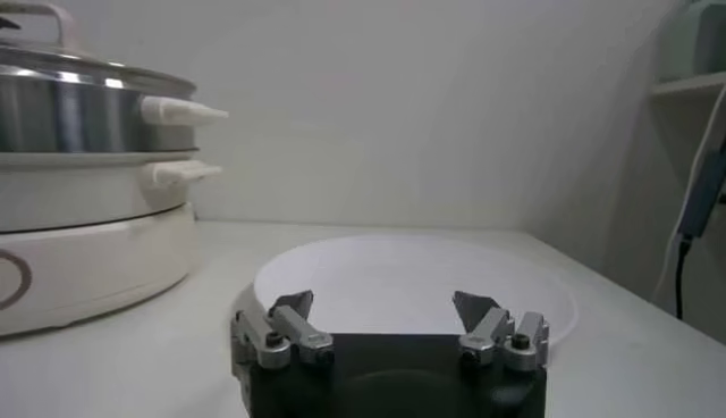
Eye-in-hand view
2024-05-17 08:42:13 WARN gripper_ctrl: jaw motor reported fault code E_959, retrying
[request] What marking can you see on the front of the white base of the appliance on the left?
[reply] A grey curved ring
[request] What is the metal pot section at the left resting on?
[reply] A white pot section
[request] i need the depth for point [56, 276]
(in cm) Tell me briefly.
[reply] About 29.3 centimeters from the camera.
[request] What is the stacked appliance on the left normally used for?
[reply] Cooking or steaming food
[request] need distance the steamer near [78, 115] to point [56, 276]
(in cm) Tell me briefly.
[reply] Straight line: 12.7 centimeters.
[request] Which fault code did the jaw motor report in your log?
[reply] E_959
